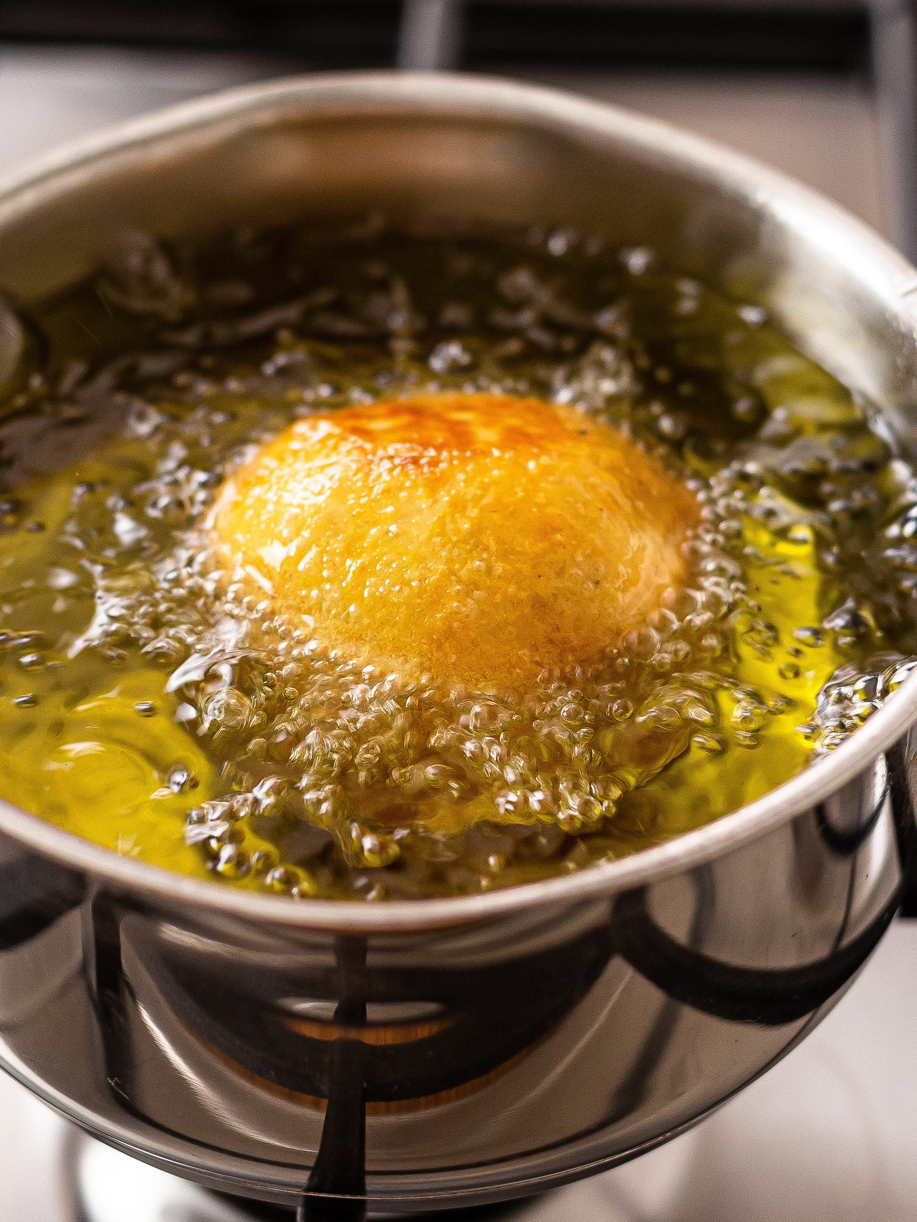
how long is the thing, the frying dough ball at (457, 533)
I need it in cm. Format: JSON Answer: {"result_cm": 8.2}
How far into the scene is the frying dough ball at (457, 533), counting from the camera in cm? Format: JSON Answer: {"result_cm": 31.1}
